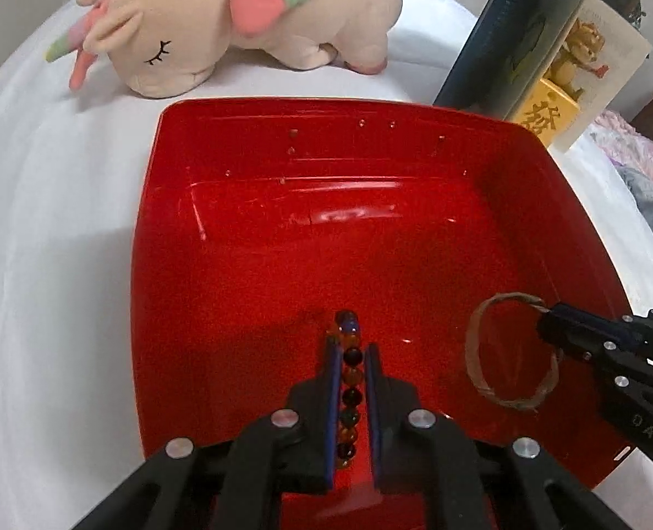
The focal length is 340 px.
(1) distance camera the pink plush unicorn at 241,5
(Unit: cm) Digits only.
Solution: 17.3
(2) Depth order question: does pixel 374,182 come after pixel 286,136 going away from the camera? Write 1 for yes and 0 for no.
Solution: 1
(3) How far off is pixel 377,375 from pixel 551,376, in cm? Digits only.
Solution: 17.1
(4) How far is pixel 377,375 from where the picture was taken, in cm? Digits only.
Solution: 9.6
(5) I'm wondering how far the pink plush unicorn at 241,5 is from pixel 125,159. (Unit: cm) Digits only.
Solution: 13.4
